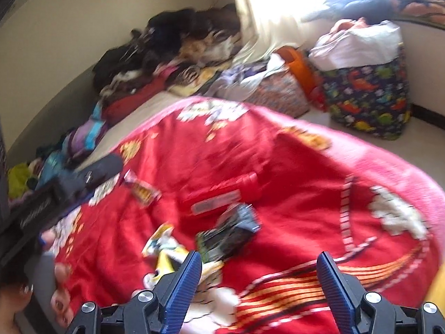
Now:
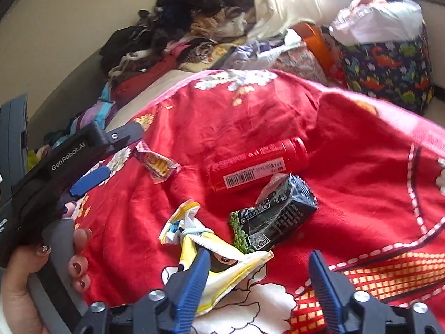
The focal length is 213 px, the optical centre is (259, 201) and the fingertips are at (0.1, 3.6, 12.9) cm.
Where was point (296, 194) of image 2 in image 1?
[241, 220]
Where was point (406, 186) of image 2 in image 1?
[340, 211]
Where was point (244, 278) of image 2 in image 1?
[201, 282]
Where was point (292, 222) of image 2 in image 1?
[239, 241]
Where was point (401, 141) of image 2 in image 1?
[338, 173]
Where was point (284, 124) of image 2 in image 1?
[245, 159]
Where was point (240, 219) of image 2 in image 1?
[203, 238]
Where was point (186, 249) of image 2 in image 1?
[161, 260]
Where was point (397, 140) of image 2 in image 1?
[335, 172]
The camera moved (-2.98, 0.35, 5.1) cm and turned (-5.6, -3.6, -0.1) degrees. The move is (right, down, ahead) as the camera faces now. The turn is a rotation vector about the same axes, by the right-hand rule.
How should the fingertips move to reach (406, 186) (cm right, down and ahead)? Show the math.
Match in image 1: (340, 211)
Lens distortion: too large to triangulate
Depth ≈ 15.1 cm
Right of the camera ≈ 12.8 cm
Down from the camera ≈ -1.3 cm
From the fingertips = (right, down, depth) − fingertips = (12.8, -1.3, 15.1) − (0.1, 3.6, 12.9) = (12.7, -4.9, 2.2) cm
Between the fingers? no
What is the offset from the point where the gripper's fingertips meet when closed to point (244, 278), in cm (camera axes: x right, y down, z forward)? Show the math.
Match in image 1: (201, 282)
Lens distortion: too large to triangulate
Depth ≈ 14.9 cm
Right of the camera ≈ -1.1 cm
Down from the camera ≈ 5.7 cm
From the fingertips = (right, down, depth) − fingertips = (-1.1, 5.7, 14.9) − (0.1, 3.6, 12.9) = (-1.2, 2.1, 2.0) cm
Between the fingers? no
